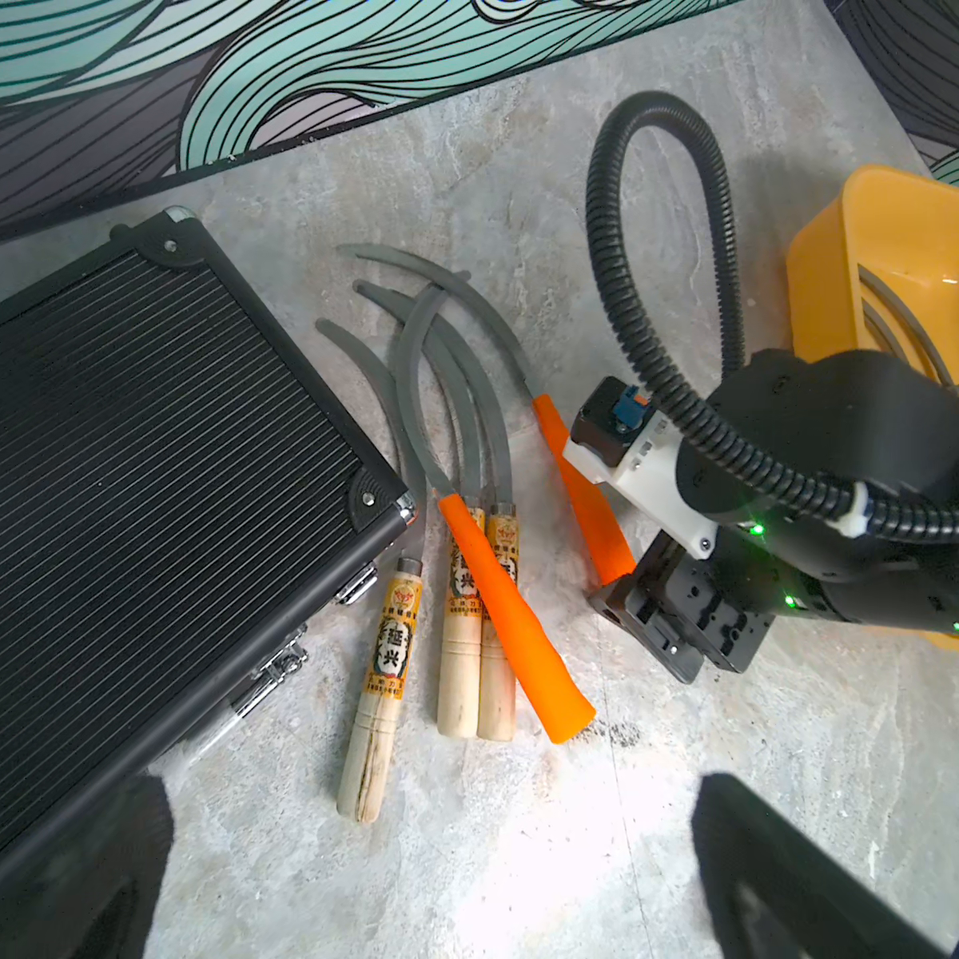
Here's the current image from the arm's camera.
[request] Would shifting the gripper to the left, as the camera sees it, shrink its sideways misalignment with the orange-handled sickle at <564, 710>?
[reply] no
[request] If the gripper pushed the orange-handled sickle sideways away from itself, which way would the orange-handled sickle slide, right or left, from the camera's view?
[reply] right
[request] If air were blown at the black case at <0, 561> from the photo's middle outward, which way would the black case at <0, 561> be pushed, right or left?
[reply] left
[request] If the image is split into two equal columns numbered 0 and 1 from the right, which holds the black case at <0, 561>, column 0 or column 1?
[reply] column 1
